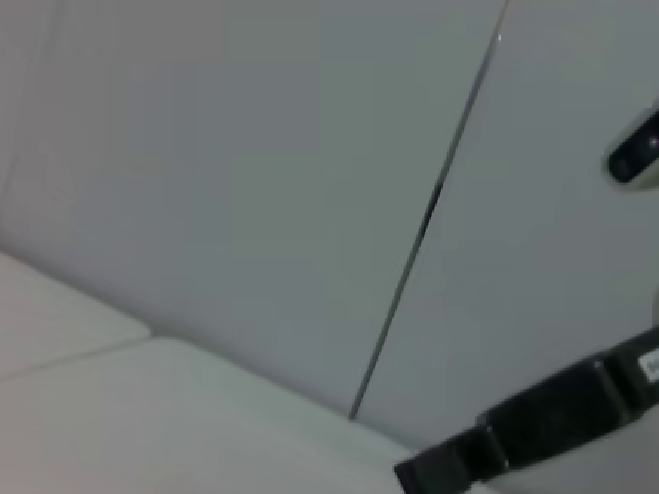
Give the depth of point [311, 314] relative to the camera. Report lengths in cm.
That's 75.5 cm.
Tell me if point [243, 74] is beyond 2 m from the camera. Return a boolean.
false
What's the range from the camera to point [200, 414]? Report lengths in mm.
It's roughly 636 mm from the lens.
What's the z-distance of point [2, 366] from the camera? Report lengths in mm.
Approximately 595 mm.
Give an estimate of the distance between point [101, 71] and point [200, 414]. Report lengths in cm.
I'd say 33.9 cm.
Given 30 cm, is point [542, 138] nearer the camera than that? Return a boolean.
false
